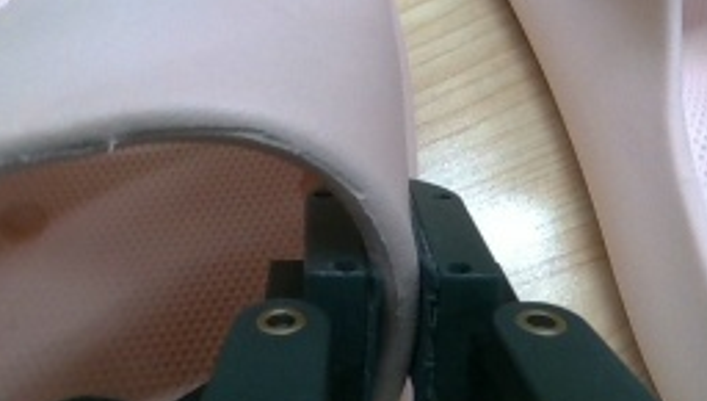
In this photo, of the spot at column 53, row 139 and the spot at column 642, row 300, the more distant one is the spot at column 642, row 300.
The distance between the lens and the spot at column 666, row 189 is 12.9cm.
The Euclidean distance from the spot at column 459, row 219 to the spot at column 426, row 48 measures 9.5cm.
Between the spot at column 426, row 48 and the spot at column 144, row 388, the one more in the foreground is the spot at column 144, row 388.
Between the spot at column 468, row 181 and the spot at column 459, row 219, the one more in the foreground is the spot at column 459, row 219.
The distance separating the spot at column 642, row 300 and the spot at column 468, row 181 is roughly 5.1cm.
